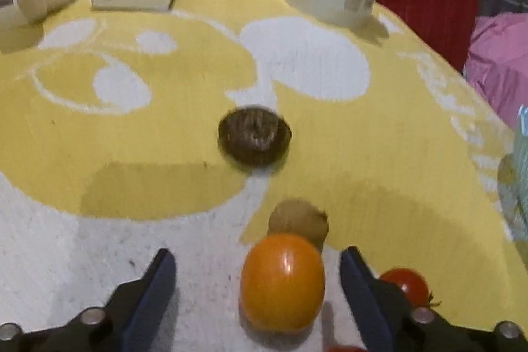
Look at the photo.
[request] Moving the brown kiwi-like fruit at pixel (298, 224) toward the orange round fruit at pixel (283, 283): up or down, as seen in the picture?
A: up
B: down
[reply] B
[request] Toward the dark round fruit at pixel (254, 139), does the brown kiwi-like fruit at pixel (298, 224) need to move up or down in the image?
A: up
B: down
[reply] A
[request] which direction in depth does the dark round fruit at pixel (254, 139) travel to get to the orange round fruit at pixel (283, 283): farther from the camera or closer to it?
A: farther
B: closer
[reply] B
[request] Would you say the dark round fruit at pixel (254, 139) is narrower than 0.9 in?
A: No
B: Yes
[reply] A
